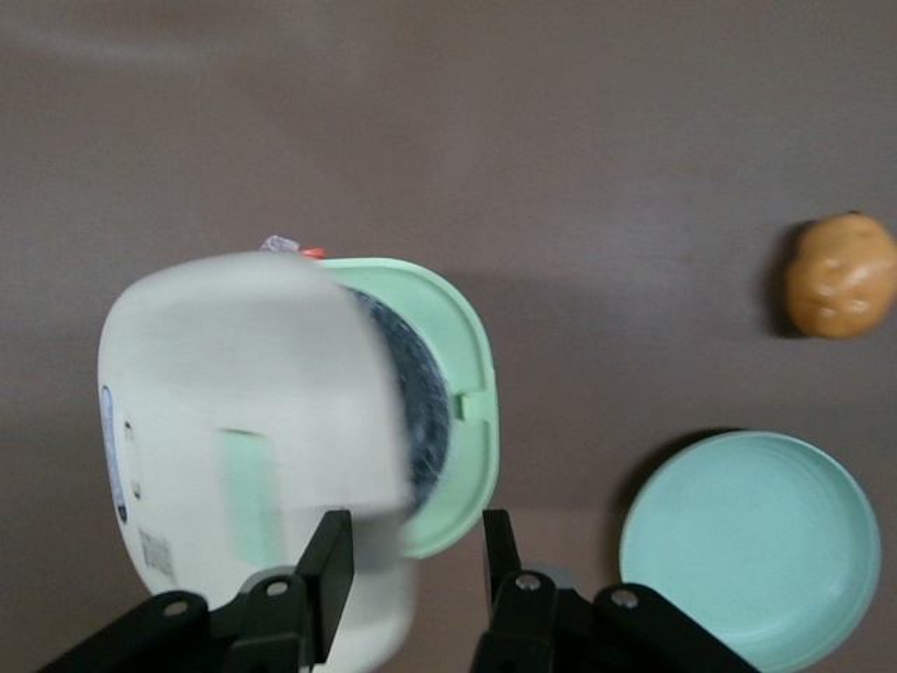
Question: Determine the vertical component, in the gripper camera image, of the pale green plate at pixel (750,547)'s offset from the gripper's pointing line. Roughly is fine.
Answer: down: 15 centimeters

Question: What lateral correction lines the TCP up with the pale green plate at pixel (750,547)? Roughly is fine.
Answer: right: 25 centimeters

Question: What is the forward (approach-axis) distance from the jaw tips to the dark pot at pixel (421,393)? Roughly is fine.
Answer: 10 centimeters

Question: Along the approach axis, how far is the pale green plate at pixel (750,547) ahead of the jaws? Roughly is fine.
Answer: 26 centimeters

